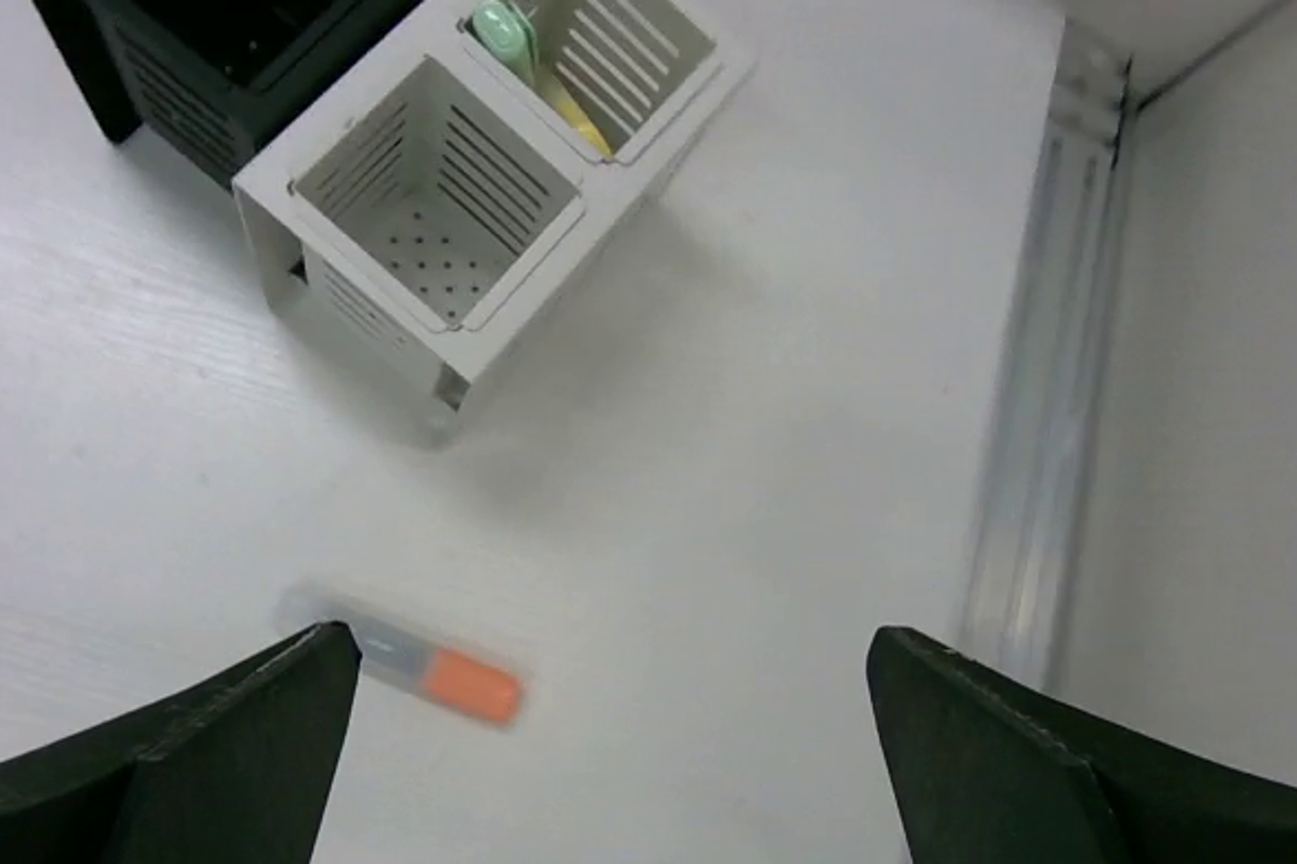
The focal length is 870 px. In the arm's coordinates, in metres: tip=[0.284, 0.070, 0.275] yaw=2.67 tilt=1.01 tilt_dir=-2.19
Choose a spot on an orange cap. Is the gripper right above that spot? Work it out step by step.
Orange cap: at (460, 681)
Spot straight below the gripper: (485, 644)
Error right in the image ≈ -0.011 m
Error up in the image ≈ -0.017 m
Image right, in the arm's axes = (cos(yaw), sin(yaw)) = (cos(2.67), sin(2.67)) = (-0.891, 0.454)
Image up, in the arm's axes = (-sin(yaw), cos(yaw)) = (-0.454, -0.891)
Move = error right · image right + error up · image up = -0.011 · (-0.891, 0.454) + (-0.017) · (-0.454, -0.891) = (0.018, 0.010) m
Goal = tip + move = (0.284, 0.070) + (0.018, 0.010) = (0.302, 0.080) m
Distance to move = √(0.018² + 0.010²) = 0.021 m
Lined up (within 0.02 m)? 0.021 ≥ 0.02, so no
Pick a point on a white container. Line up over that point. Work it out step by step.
White container: at (429, 204)
Spot straight below the gripper: (485, 644)
Error right in the image ≈ -0.032 m
Error up in the image ≈ 0.201 m
Image right, in the arm's axes = (cos(yaw), sin(yaw)) = (cos(2.67), sin(2.67)) = (-0.891, 0.454)
Image up, in the arm's axes = (-sin(yaw), cos(yaw)) = (-0.454, -0.891)
Move = error right · image right + error up · image up = -0.032 · (-0.891, 0.454) + 0.201 · (-0.454, -0.891) = (-0.063, -0.194) m
Goal = tip + move = (0.284, 0.070) + (-0.063, -0.194) = (0.221, -0.124) m
Distance to move = √((-0.063)² + (-0.194)²) = 0.204 m
Lined up before moving (within 0.02 m)? 0.204 ≥ 0.02, so no
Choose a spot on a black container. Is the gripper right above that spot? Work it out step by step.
Black container: at (120, 49)
Spot straight below the gripper: (485, 644)
Error right in the image ≈ -0.142 m
Error up in the image ≈ 0.208 m
Image right, in the arm's axes = (cos(yaw), sin(yaw)) = (cos(2.67), sin(2.67)) = (-0.891, 0.454)
Image up, in the arm's axes = (-sin(yaw), cos(yaw)) = (-0.454, -0.891)
Move = error right · image right + error up · image up = -0.142 · (-0.891, 0.454) + 0.208 · (-0.454, -0.891) = (0.032, -0.250) m
Goal = tip + move = (0.284, 0.070) + (0.032, -0.250) = (0.316, -0.180) m
Distance to move = √(0.032² + (-0.250)²) = 0.252 m
Lined up (within 0.02 m)? 0.252 ≥ 0.02, so no
